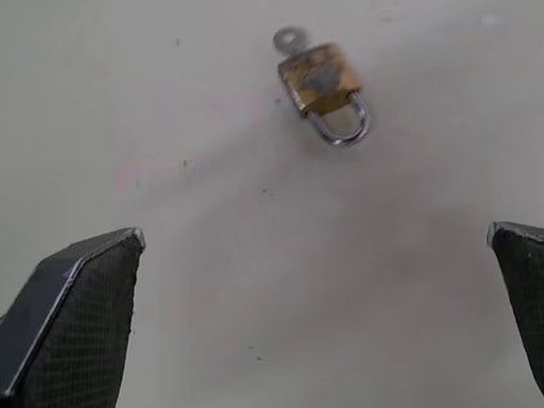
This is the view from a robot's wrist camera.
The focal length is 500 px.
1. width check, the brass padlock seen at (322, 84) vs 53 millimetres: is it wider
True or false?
False
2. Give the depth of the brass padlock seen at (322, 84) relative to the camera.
Roughly 0.169 metres from the viewpoint.
